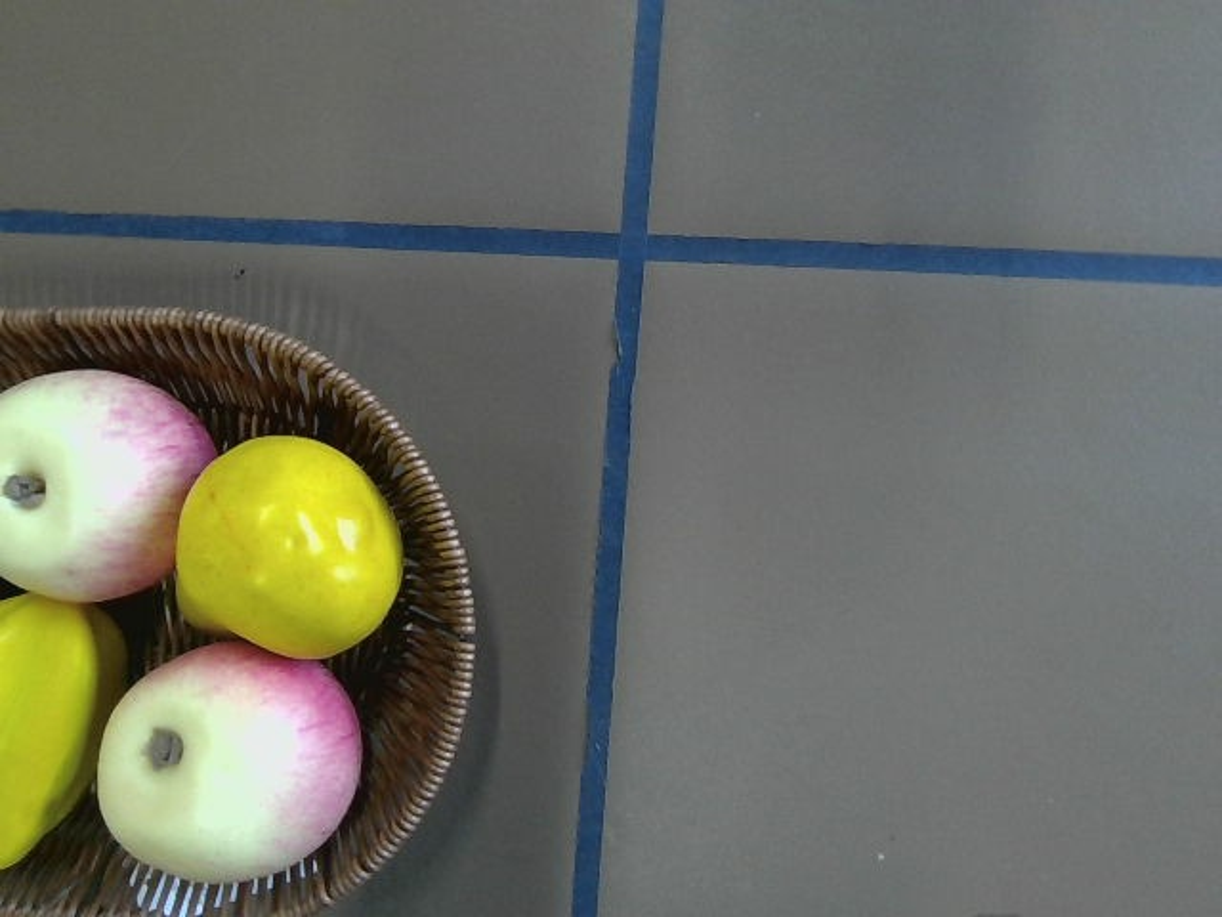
The apple located at x=231, y=746: how wide (centimeters)? Leave out the unit. -> 8.3
I need the width of the yellow fruit located at x=291, y=543. Answer in centimeters. Leave out the unit. -> 7.2
Is the basket located at x=252, y=381 nearer the camera than the apple located at x=231, y=746, or is it the reverse? -> apple
